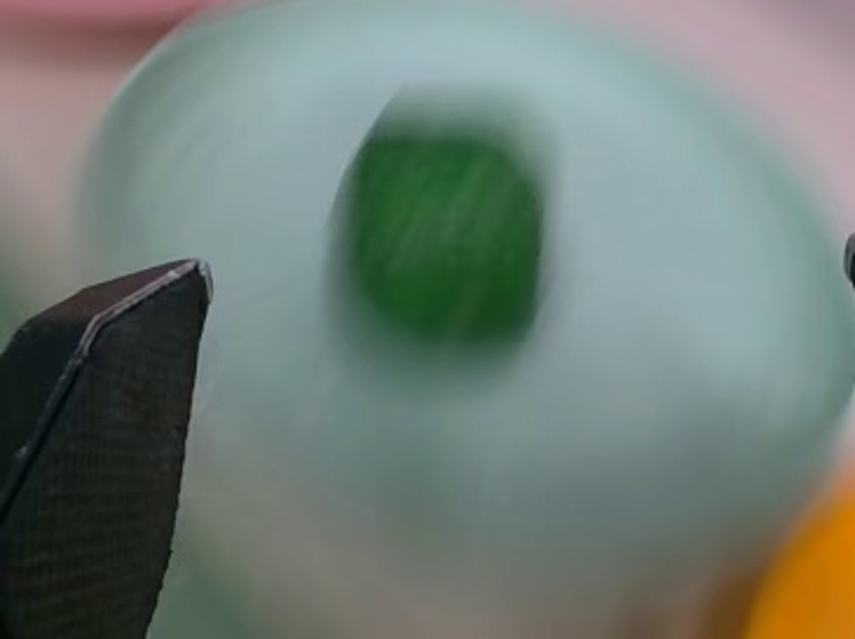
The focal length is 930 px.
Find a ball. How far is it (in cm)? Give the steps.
Pixel: (443, 232)
Edge pixels: (442, 127), (442, 347)
Size in pixels = 347 − 127 = 220 px
Real size ≈ 5.2 cm
Depth = focal length × real size / size in pixels = 930 × 5.2 / 220 = 22.0 cm
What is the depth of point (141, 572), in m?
0.08
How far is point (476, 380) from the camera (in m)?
0.21
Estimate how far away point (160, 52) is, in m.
0.25
